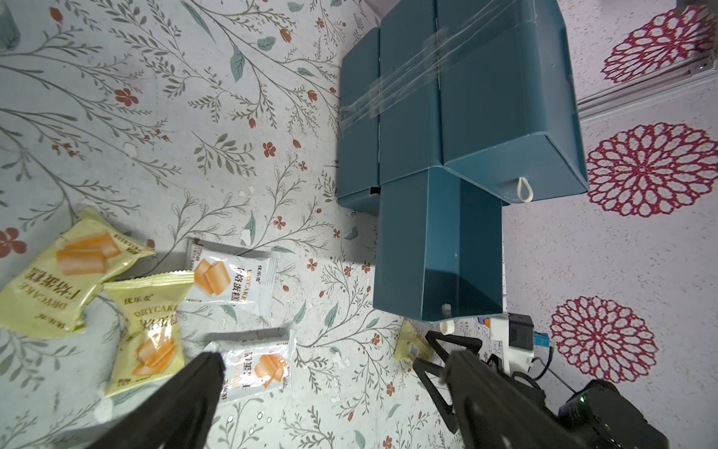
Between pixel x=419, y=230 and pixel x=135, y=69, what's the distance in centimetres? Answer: 27.8 cm.
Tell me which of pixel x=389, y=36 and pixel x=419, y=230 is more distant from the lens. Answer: Pixel x=389, y=36.
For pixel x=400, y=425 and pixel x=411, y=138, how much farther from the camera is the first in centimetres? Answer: 10.9 cm.
